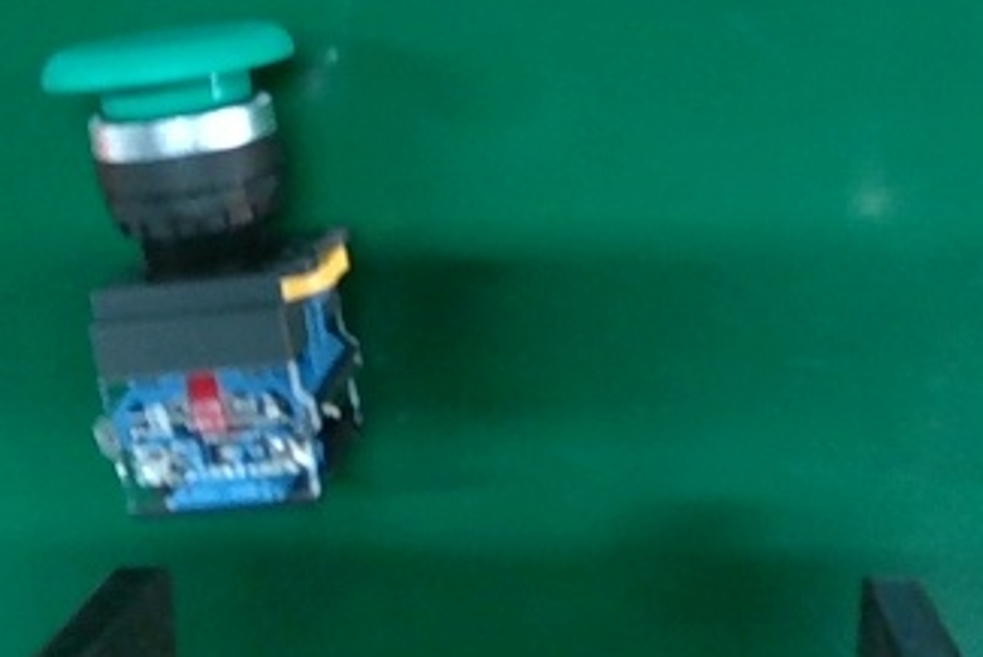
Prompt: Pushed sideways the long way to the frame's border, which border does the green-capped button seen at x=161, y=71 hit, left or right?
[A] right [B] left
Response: A

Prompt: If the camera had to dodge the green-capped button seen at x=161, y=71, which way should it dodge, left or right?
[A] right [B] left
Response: A

